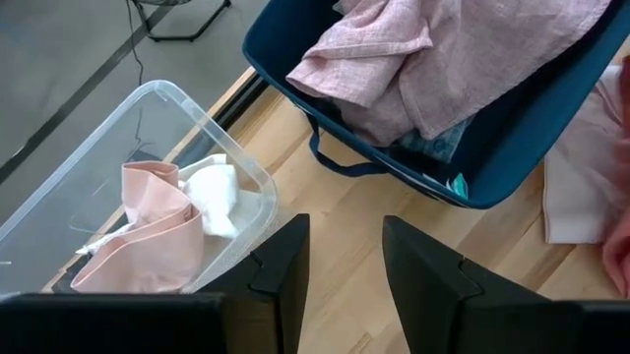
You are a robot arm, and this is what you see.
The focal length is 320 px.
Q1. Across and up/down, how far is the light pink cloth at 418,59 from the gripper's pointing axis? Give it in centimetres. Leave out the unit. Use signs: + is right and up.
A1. 8.1, 6.0

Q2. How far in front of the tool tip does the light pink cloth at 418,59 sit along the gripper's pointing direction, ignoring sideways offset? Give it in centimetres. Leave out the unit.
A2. 21.0

